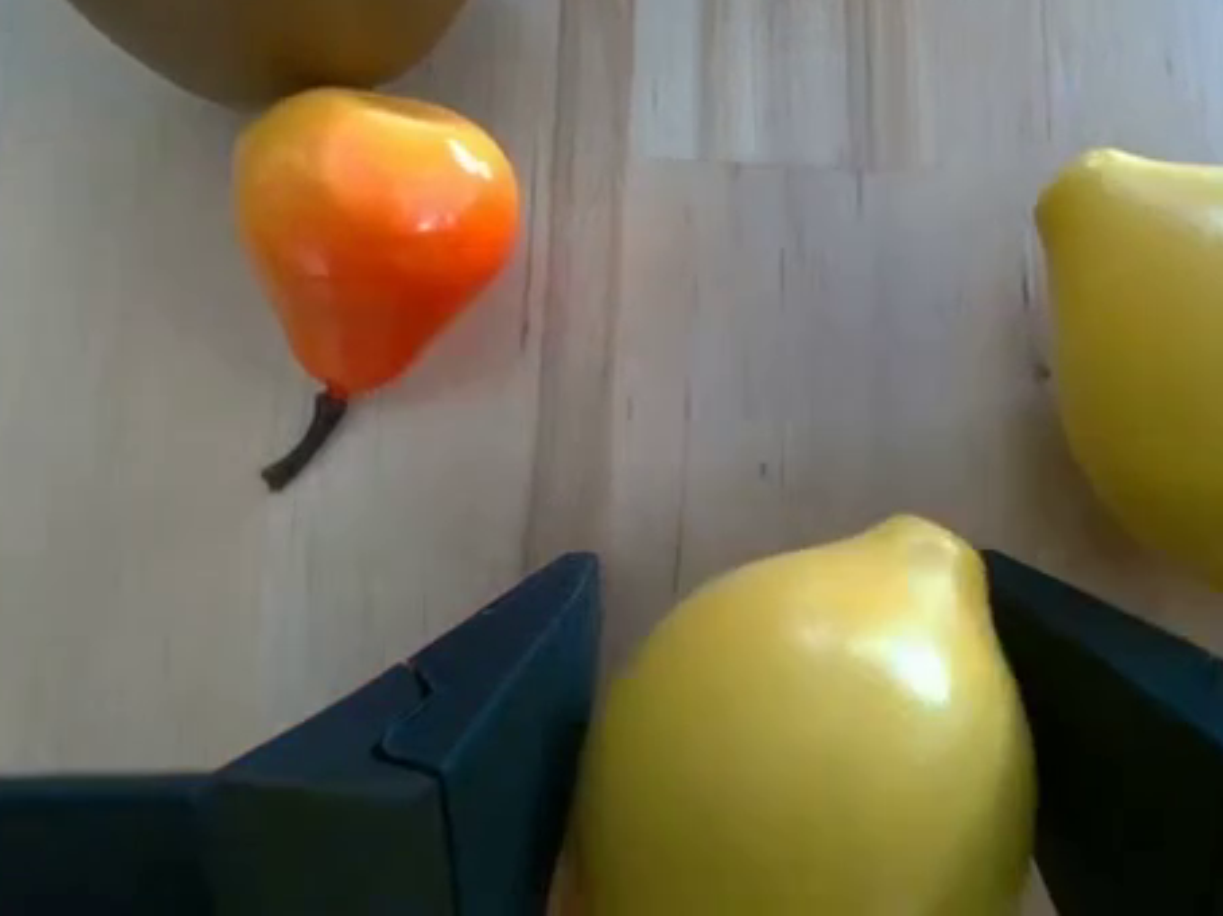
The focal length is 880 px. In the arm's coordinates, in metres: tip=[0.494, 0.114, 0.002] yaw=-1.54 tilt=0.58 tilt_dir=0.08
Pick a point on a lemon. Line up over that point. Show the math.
Lemon: at (806, 728)
Going straight down, the gripper lands at: (794, 580)
Offset right in the picture ≈ -0.001 m
Offset up in the picture ≈ -0.013 m
Picture right, in the arm's axes = (cos(yaw), sin(yaw)) = (cos(-1.54), sin(-1.54)) = (0.031, -1.000)
Picture up, in the arm's axes = (-sin(yaw), cos(yaw)) = (1.000, 0.031)
Move = offset right × picture right + offset up × picture up = -0.001 × (0.031, -1.000) + (-0.013) × (1.000, 0.031) = (-0.013, 0.001) m
Target = tip + move = (0.494, 0.114) + (-0.013, 0.001) = (0.481, 0.115) m
Length of the move = √((-0.013)² + 0.001²) = 0.013 m
Already lined up (within 0.02 m)? 0.013 < 0.02, so yes
